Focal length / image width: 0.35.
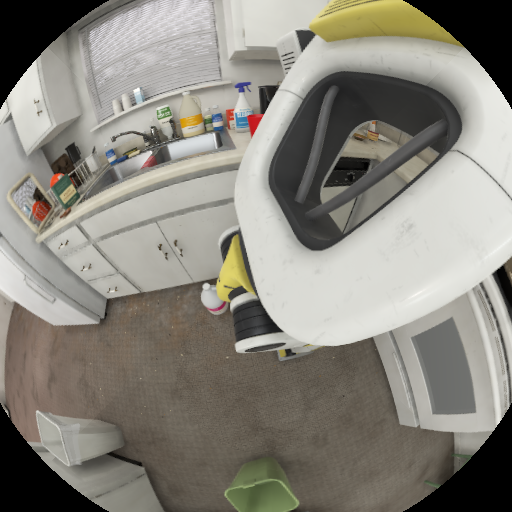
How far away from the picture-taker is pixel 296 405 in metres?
0.769

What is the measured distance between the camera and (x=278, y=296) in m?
0.164

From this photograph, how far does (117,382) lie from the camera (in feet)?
2.620

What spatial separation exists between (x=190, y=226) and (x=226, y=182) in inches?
11.30

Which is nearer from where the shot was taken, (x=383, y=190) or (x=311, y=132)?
(x=311, y=132)

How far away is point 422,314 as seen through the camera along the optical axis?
0.213ft

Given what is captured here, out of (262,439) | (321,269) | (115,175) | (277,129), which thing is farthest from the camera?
(115,175)

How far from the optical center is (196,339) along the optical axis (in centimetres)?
105.1

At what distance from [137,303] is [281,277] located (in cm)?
149.5

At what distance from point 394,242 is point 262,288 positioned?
0.138m

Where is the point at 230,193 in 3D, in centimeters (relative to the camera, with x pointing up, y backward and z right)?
(27.1, -73.3, -11.0)

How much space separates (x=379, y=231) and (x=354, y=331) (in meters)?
0.064

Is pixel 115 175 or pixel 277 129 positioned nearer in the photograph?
pixel 277 129

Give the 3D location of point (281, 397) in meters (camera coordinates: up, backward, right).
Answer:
(-0.834, -0.810, 0.150)

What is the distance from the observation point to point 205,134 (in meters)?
0.838

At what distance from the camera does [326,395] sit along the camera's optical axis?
78.5 cm

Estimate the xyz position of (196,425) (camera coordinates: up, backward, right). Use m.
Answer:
(-1.037, -0.691, -0.364)

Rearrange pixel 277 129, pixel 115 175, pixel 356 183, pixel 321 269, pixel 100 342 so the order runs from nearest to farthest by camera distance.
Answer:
pixel 321 269, pixel 356 183, pixel 277 129, pixel 115 175, pixel 100 342

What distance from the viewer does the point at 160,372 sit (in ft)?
2.941

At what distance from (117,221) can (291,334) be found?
894 millimetres

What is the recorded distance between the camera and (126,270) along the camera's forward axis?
933mm

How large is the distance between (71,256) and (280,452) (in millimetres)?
1745

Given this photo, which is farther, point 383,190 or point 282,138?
point 383,190
